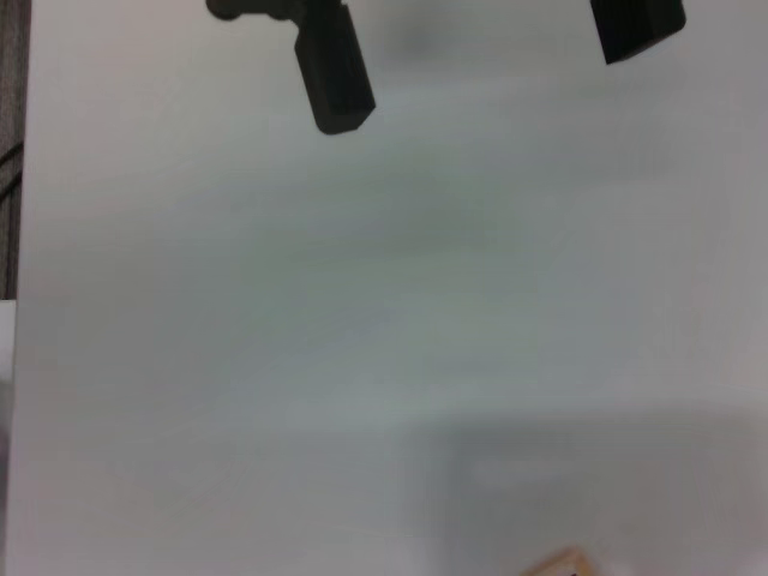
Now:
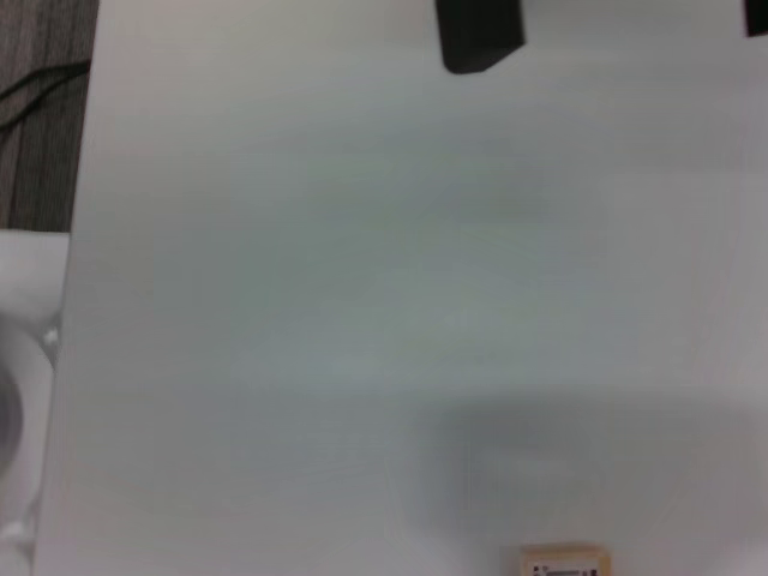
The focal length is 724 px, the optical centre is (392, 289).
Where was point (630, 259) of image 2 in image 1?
[554, 264]
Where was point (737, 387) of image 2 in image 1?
[670, 376]
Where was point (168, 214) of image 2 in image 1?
[108, 268]
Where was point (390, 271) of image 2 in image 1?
[326, 300]
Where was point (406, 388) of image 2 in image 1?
[350, 412]
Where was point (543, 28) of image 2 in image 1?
[449, 52]
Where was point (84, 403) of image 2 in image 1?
[41, 461]
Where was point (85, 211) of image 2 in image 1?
[29, 275]
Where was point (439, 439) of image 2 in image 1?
[387, 459]
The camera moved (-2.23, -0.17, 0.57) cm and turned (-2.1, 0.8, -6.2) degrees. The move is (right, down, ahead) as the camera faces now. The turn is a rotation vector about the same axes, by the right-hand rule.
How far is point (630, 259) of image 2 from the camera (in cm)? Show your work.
In image 1: (554, 264)
Lens distortion: small
Without the rotation = (554, 264) rotated by (2.1, -0.8, 6.2) degrees = (547, 255)
Parallax in x = 547 − 630 = -83 px
Pixels from centre = 547 − 392 = 155 px
Depth = (focal length × move right − pixels from centre × move ahead) ÷ parallax = (724 × (-2.23) − 155 × 0.57) ÷ (-83) = (-1614.52 − 88.35) ÷ (-83) = -1702.87 ÷ (-83) = 20.5 cm
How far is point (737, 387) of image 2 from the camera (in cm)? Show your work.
In image 1: (670, 376)
Lens distortion: small
Without the rotation = (670, 376) rotated by (2.1, -0.8, 6.2) degrees = (648, 378)
Parallax in x = 648 − 737 = -89 px
Pixels from centre = 648 − 392 = 256 px
Depth = (focal length × move right − pixels from centre × move ahead) ÷ parallax = (724 × (-2.23) − 256 × 0.57) ÷ (-89) = (-1614.52 − 145.92) ÷ (-89) = -1760.44 ÷ (-89) = 19.8 cm
